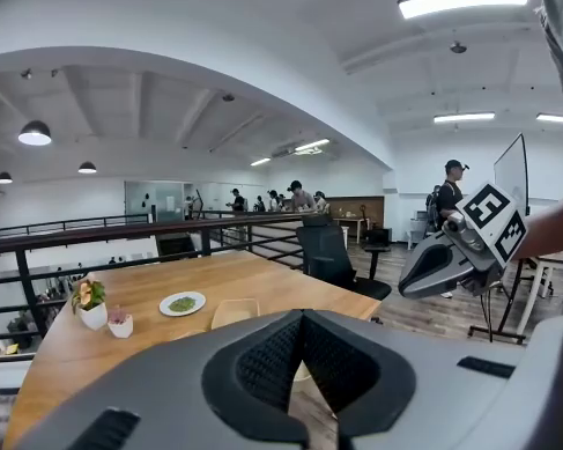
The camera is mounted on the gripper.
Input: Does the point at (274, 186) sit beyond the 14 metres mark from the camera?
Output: No
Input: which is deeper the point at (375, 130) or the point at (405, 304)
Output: The point at (375, 130)
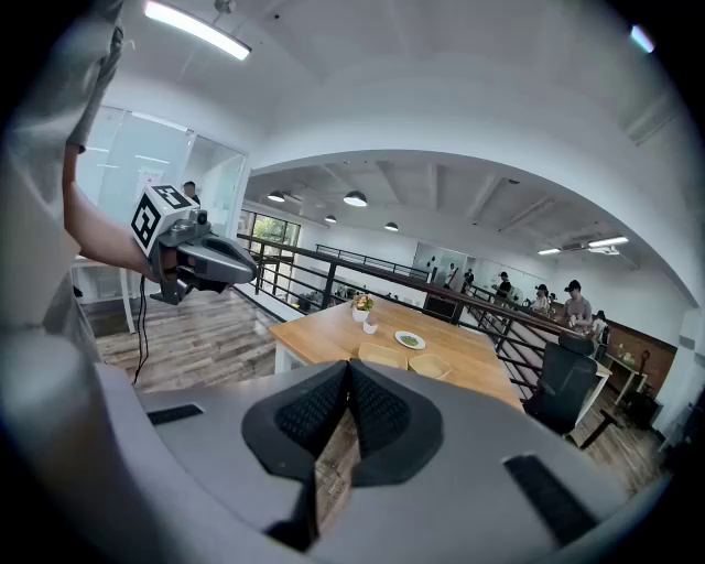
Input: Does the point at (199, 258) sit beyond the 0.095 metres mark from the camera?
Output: Yes
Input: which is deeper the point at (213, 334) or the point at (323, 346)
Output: The point at (213, 334)
